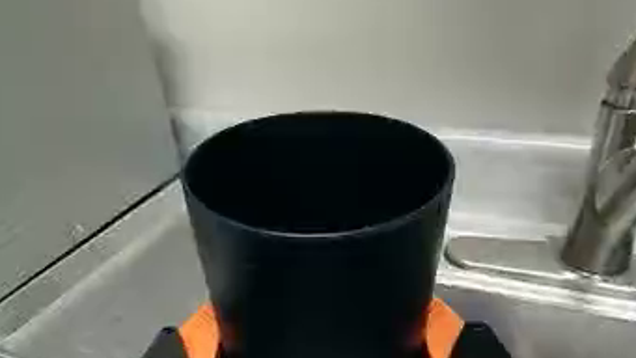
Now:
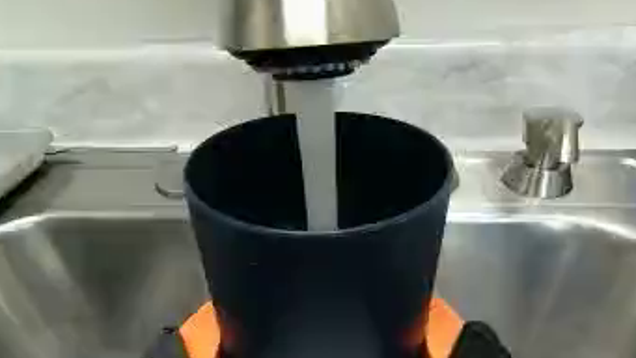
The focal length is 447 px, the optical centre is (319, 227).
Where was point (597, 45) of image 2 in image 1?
out of view
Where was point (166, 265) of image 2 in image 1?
hidden
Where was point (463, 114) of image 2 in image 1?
out of view
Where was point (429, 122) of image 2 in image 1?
out of view
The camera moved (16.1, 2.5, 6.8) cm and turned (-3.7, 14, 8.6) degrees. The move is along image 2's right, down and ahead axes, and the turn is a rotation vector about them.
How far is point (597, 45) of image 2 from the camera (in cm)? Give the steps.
Same point in image 1: out of view, so can't triangulate
Depth by eye ~ 38.1 cm
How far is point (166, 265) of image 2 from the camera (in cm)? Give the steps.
Same point in image 1: hidden, so can't triangulate
Depth by eye ~ 38.8 cm
